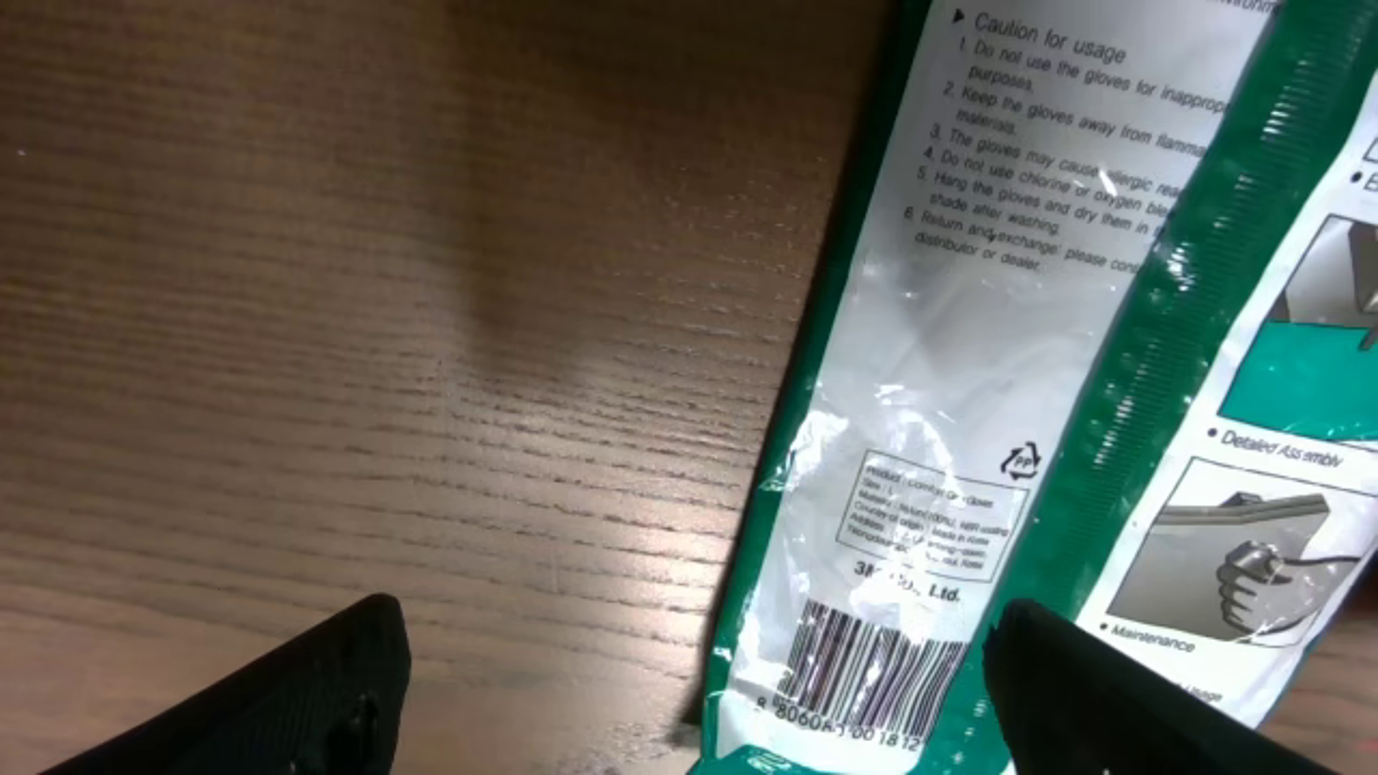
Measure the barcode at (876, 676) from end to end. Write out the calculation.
Physical size ≈ 3.4 cm
Edge pixels: (791, 653), (943, 695)
Size in pixels = √((943 - 791)² + (695 - 653)²) = 158 px
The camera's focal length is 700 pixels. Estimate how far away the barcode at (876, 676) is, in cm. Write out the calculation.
Distance = focal length × physical size / size in pixels = 700 × 3.4 / 158 = 15.1 cm
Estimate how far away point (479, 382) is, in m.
0.139
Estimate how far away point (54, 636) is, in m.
0.159
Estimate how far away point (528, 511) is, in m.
0.150
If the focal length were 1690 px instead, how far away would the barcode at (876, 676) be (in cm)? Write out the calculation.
Distance = focal length × physical size / size in pixels = 1690 × 3.4 / 158 = 36.4 cm
